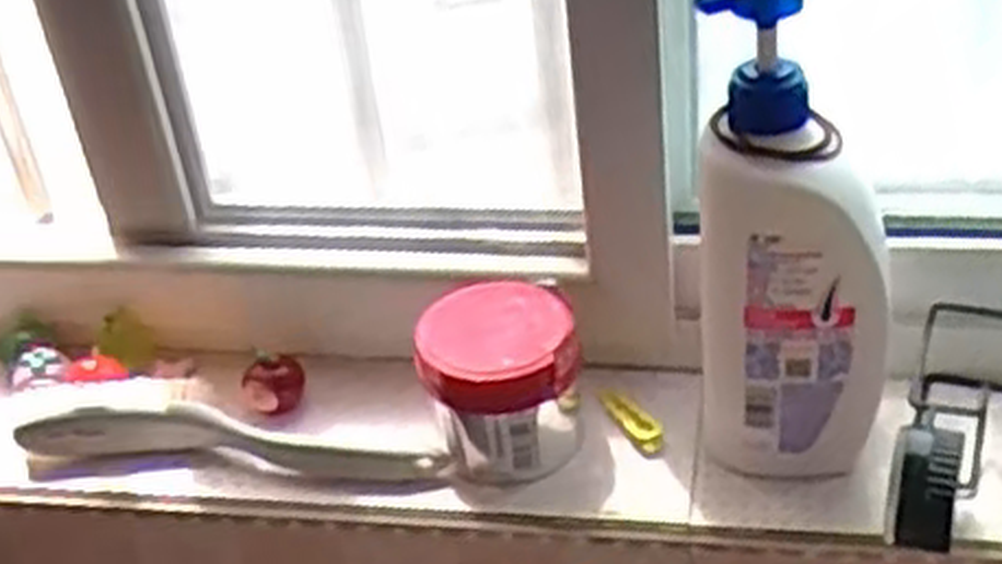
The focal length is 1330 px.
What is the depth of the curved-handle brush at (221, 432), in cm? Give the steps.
Opposite edges: (15, 426), (452, 457)
Actual size across the line of sight ≈ 23.5 cm
Size in the image = √((452 - 15)² + (457 - 426)²) = 438 px
Distance from the camera = focal length × actual size / size in the image = 1330 × 23.5 / 438 = 71.4 cm
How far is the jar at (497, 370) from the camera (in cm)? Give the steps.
Opposite edges: (497, 280), (497, 483)
Actual size across the line of sight ≈ 10.7 cm
Size in the image = 483 - 280 = 203 px
Distance from the camera = focal length × actual size / size in the image = 1330 × 10.7 / 203 = 70.1 cm
